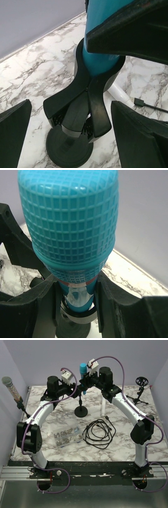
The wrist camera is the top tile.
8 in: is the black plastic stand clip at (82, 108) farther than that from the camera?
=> No
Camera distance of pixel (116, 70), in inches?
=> 5.3 in.
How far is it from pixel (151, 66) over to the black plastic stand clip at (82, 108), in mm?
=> Roughly 473 mm.
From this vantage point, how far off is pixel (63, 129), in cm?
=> I'd estimate 12.0 cm.
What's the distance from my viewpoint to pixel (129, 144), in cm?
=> The depth is 10.1 cm.
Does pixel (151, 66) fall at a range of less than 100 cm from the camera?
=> Yes
